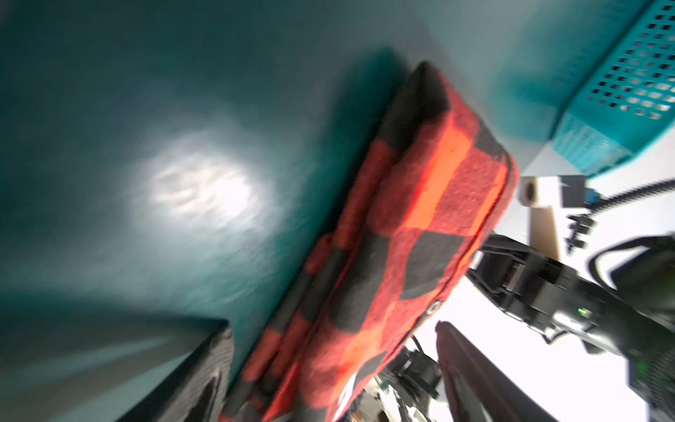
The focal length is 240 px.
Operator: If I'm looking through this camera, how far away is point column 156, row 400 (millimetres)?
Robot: 61 mm
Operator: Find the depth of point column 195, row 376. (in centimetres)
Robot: 7.1 cm
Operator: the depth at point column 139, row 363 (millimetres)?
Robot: 70 mm
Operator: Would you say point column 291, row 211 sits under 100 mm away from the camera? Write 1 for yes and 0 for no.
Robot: 1
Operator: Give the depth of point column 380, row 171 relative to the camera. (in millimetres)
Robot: 79 mm
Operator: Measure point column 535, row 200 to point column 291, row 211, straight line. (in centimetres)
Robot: 27.6 cm
